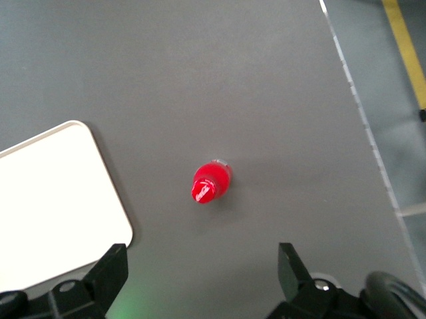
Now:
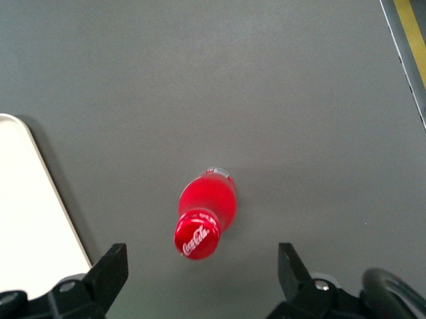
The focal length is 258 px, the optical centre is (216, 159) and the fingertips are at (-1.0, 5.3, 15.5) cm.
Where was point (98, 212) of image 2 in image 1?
[136, 191]
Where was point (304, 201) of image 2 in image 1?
[284, 185]
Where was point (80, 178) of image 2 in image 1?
[125, 166]
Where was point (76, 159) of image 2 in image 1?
[122, 152]
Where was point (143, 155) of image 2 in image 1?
[168, 149]
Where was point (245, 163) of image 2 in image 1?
[240, 156]
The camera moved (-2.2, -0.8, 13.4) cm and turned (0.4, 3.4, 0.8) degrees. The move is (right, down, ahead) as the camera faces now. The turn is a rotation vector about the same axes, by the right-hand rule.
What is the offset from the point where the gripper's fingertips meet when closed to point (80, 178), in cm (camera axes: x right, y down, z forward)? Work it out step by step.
Match in image 1: (125, 166)
Lens distortion: small
With the camera's turn undone = (125, 166) rotated by (-0.4, -3.4, -0.8) degrees = (107, 169)
Parallax in x = 107 − 80 = 27 px
Pixels from centre = 107 − 216 = -109 px
Depth = (focal length × move right − pixels from centre × move ahead) / parallax = (258 × (-2.2) − (-109) × 13.4) / 27 = (-567.6 − (-1460.6)) / 27 = 893 / 27 = 33.1 cm
Right of the camera = (x − centre x) × depth / focal length = (80 − 216) × 33.1 / 258 = -17.4 cm
Down from the camera = (y − centre y) × depth / focal length = (178 − 159) × 33.1 / 258 = 2.4 cm
From the fingertips = (right, down, depth) − fingertips = (-17.4, 2.4, 33.1) − (-1.0, 5.3, 15.5) = (-16.4, -2.9, 17.6) cm
Between the fingers? no
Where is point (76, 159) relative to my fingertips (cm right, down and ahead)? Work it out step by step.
Match in image 1: (122, 152)
Lens distortion: small
With the camera's turn undone = (122, 152) rotated by (-0.4, -3.4, -0.8) degrees = (104, 155)
Parallax in x = 104 − 76 = 28 px
Pixels from centre = 104 − 216 = -112 px
Depth = (focal length × move right − pixels from centre × move ahead) / parallax = (258 × (-2.2) − (-112) × 13.4) / 28 = (-567.6 − (-1500.8)) / 28 = 933.2 / 28 = 33.3 cm
Right of the camera ≈ -18.3 cm
Down from the camera ≈ -0.1 cm
From the fingertips = (right, down, depth) − fingertips = (-18.3, -0.1, 33.3) − (-1.0, 5.3, 15.5) = (-17.3, -5.4, 17.8) cm
Between the fingers? no
